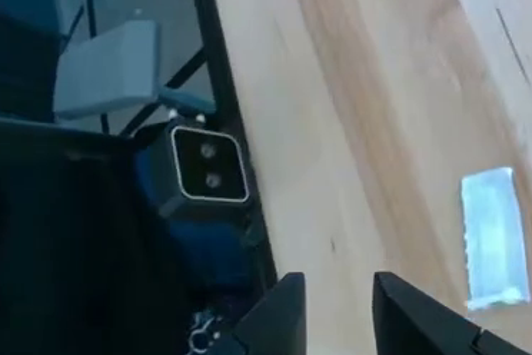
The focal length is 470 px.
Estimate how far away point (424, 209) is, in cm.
20.2
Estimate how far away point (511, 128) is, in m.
0.180
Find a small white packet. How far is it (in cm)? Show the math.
Location: (494, 235)
Edge pixels: (485, 172), (499, 303)
Span in the image = sqrt((499 - 485)^2 + (303 - 172)^2) = 132 px
Physical span ≈ 5.1 cm
Distance = focal length * physical span / span in the image = 470 * 5.1 / 132 = 18.2 cm
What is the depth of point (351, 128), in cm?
23.2
